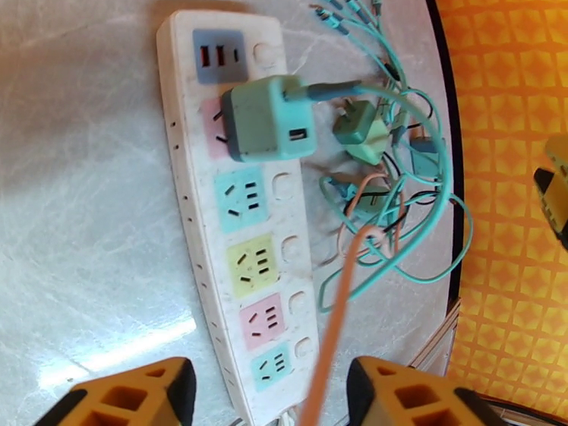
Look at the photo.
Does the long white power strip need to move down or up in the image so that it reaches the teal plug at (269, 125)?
up
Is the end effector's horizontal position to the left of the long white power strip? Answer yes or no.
no
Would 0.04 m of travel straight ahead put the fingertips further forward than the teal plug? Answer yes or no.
no
